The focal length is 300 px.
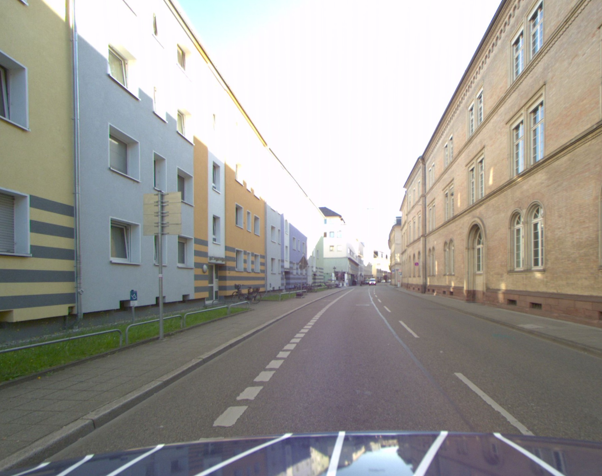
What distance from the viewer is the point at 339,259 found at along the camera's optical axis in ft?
215

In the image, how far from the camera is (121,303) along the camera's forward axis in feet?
33.1

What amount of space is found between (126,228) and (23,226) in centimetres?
346

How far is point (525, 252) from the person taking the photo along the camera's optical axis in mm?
11462

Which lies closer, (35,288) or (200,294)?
(35,288)

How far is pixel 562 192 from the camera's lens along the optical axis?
31.2ft

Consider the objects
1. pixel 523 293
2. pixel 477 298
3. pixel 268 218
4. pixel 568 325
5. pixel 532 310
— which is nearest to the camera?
pixel 568 325

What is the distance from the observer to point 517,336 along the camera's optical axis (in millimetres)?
7965

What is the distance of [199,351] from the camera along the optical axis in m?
6.80

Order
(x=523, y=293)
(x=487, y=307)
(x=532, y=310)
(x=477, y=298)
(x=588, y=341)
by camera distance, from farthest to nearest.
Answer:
(x=477, y=298)
(x=487, y=307)
(x=523, y=293)
(x=532, y=310)
(x=588, y=341)

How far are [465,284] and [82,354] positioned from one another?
19.1 metres

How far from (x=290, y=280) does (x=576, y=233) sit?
2539 cm

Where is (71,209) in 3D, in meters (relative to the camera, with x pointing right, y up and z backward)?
(-5.70, 0.63, -8.76)

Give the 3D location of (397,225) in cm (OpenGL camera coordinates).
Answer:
(2089, 261, -6299)

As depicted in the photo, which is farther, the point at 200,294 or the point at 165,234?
the point at 200,294

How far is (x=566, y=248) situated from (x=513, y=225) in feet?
13.1

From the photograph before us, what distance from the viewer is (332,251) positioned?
2610 inches

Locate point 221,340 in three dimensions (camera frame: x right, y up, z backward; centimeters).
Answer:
(-203, -272, -803)

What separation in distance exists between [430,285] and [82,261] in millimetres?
26492

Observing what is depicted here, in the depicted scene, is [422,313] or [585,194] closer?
[585,194]

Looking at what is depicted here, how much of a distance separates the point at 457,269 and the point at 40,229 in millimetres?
20972

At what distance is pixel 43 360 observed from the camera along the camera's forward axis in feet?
18.9

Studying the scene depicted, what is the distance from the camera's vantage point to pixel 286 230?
31.1m
